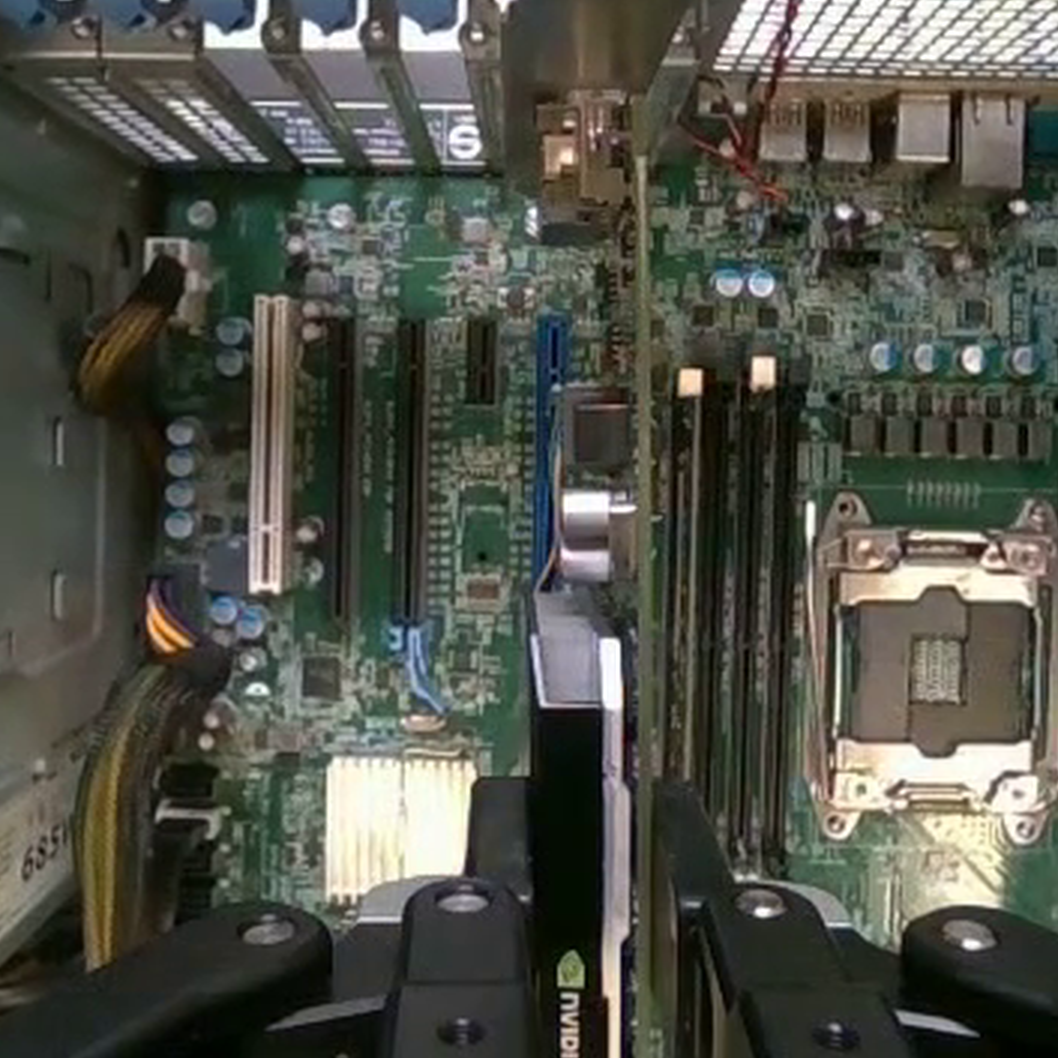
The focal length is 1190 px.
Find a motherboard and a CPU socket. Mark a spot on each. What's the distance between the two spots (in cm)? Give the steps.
Motherboard: pixel (942, 412), depth ≈ 34.6 cm
CPU socket: pixel (936, 627), depth ≈ 34.7 cm
Offset across the image ≈ 6.3 cm
Depth offset = 34.7 - 34.6 = 0.1 cm
Distance = √(offset across the image² + depth offset²) = √(6.3² + 0.1²) = 6.3 cm
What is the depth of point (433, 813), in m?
0.350
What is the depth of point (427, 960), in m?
0.101
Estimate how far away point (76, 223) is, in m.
0.302
